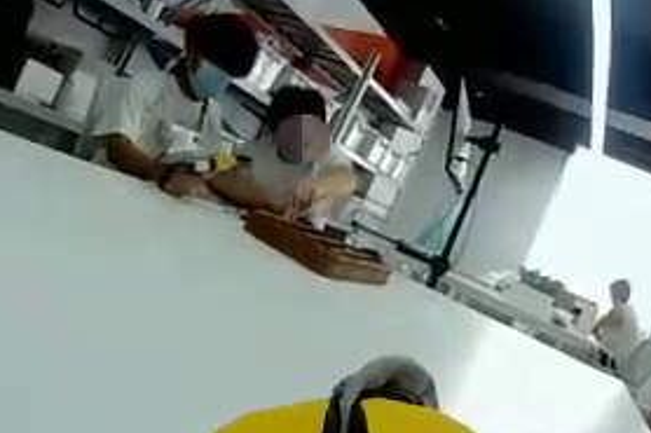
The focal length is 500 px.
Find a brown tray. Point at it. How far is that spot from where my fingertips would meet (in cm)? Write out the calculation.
Where the fingertips would meet: pixel (328, 370), depth ≈ 12.4 cm
Brown tray: pixel (312, 249), depth ≈ 103.2 cm
Ahead = object depth − fingertip depth = 103.2 − 12.4 = 90.8 cm
Right of the fingertips ≈ -5.2 cm
Down from the fingertips ≈ 9.6 cm
Distance = √(ahead² + right² + down²) = √(90.8² + (-5.2)² + 9.6²) = 91.5 cm
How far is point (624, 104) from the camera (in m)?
4.13
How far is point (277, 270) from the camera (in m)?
0.86
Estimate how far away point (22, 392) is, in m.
0.20
